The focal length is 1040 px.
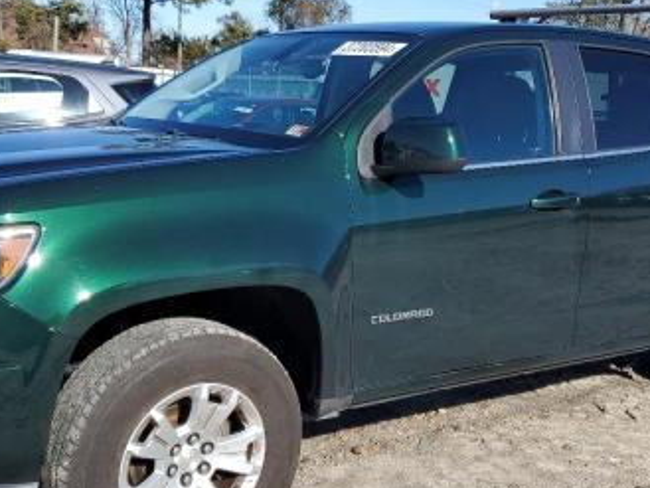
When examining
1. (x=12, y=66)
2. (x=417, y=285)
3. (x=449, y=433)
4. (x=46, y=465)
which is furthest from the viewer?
(x=12, y=66)

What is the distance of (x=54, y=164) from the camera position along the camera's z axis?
321 centimetres

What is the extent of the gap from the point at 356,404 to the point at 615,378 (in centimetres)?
265

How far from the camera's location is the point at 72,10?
45.5 m

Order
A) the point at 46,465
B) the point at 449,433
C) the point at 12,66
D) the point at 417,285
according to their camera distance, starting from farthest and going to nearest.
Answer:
the point at 12,66 → the point at 449,433 → the point at 417,285 → the point at 46,465

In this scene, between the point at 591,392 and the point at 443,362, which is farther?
the point at 591,392

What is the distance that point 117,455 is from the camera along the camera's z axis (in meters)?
3.02

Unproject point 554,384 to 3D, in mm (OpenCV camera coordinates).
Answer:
(1233, 755, 5580)

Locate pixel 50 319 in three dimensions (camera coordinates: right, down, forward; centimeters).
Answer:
(-75, 21, 288)

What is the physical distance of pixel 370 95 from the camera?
367 cm

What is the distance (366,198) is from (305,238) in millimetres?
299

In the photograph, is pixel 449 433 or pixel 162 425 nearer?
pixel 162 425

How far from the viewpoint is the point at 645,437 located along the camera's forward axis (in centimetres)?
483

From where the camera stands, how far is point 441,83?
391cm

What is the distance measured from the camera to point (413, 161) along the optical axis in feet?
11.3

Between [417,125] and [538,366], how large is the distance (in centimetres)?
126

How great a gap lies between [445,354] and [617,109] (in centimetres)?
142

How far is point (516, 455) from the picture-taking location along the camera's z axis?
447 cm

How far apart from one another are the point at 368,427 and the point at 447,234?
1402mm

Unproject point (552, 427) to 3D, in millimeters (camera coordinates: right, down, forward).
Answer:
(1066, 862, 4863)

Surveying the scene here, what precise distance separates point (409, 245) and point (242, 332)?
0.67m

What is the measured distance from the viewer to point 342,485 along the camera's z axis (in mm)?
4078

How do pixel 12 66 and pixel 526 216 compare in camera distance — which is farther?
pixel 12 66
